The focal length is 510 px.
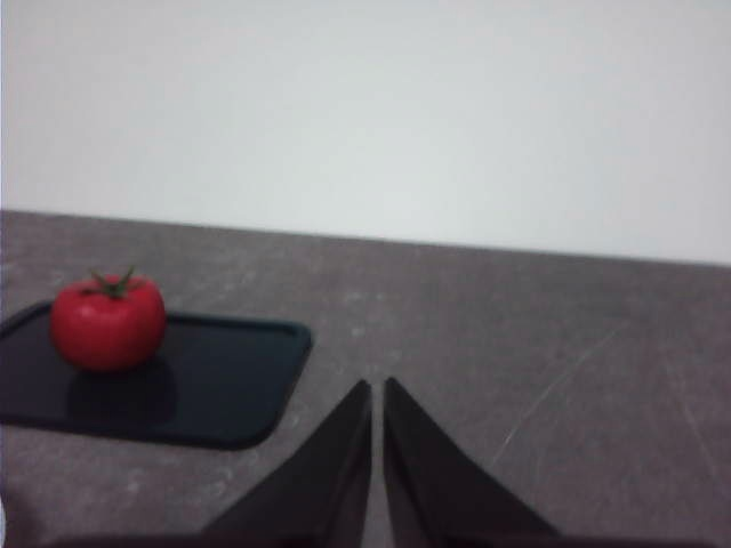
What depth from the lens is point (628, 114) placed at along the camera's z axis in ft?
2.147

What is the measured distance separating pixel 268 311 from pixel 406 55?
0.370 metres

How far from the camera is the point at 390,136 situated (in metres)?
0.688

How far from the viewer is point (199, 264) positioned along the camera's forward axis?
62.0 cm

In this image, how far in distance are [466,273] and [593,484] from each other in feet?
1.115

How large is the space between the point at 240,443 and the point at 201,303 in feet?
0.733

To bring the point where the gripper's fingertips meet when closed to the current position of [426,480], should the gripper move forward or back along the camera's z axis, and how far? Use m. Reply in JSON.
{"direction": "back", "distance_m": 0.045}

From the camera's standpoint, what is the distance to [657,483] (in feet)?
1.077

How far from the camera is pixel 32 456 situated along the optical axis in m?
0.323

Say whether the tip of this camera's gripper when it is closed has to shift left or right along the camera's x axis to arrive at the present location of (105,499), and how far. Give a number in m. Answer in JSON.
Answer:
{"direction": "left", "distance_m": 0.154}

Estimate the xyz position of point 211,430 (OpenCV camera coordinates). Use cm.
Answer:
(-10.8, 10.5, 34.3)

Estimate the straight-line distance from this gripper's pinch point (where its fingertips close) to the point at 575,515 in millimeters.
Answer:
241

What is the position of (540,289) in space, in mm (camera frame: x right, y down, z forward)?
(195, 20, 604)

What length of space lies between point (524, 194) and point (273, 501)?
68.0cm

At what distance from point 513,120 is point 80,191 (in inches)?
24.35

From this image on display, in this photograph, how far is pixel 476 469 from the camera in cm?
8.2

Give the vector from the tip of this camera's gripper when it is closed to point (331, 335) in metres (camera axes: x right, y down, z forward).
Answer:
(-0.041, 0.029, 0.357)

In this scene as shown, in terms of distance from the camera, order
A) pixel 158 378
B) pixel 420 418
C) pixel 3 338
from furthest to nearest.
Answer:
pixel 3 338 → pixel 158 378 → pixel 420 418

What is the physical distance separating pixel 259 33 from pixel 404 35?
183 mm

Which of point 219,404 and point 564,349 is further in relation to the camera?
point 564,349

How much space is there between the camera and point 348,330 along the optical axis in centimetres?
49.1

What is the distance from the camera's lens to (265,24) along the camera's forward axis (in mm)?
650

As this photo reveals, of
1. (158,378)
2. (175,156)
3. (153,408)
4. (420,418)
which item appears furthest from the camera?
(175,156)

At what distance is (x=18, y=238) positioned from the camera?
0.664 m

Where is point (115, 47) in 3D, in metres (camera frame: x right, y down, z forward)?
(-0.337, -0.294, 0.675)

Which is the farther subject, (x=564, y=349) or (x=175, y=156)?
(x=175, y=156)
